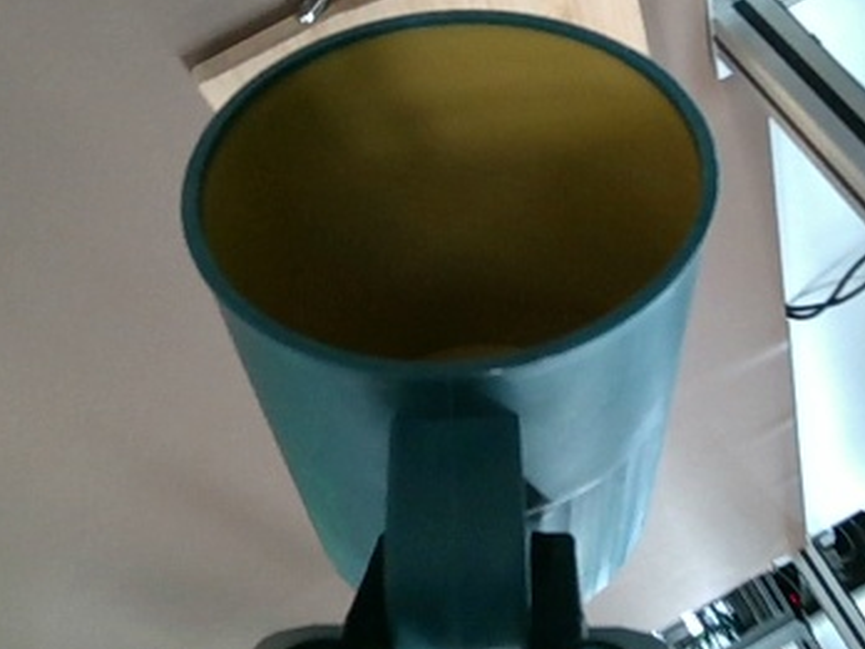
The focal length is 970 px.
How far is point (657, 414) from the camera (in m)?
0.161
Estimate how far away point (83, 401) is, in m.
0.634
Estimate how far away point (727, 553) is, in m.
1.468
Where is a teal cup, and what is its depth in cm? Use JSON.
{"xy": [446, 212], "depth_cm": 20.7}
